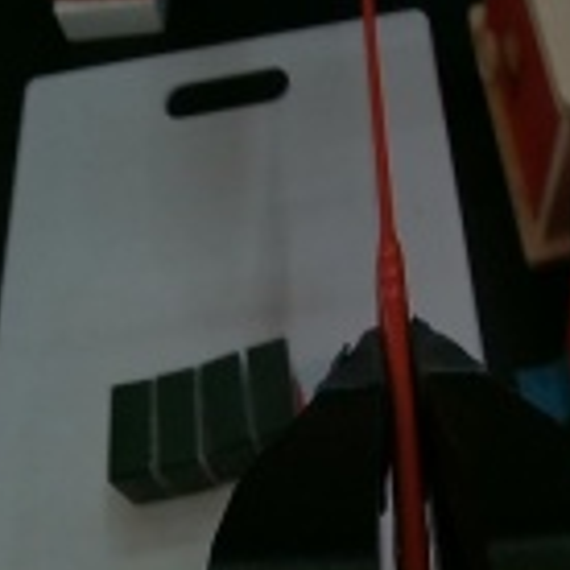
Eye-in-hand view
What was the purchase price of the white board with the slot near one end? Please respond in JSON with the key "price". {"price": "cannot be determined from the photo"}
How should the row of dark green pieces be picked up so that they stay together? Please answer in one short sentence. Grip the row gently from both ends, so that the pieces are pressed together.
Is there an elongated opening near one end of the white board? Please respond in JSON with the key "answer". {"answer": "yes"}
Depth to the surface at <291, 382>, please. Around 33.5 centimetres.
